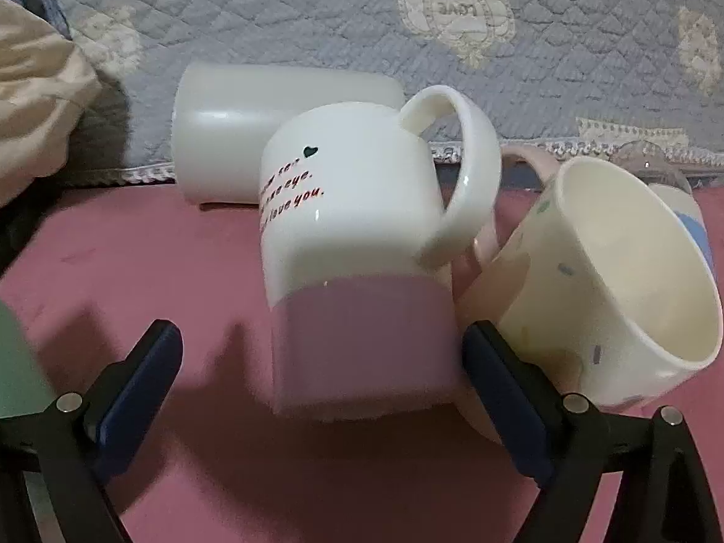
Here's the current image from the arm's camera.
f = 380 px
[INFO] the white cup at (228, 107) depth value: 15.6 centimeters
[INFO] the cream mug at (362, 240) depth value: 11.1 centimeters
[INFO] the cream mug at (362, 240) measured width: 6.7 centimeters
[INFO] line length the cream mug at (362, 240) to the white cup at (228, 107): 8.8 centimeters
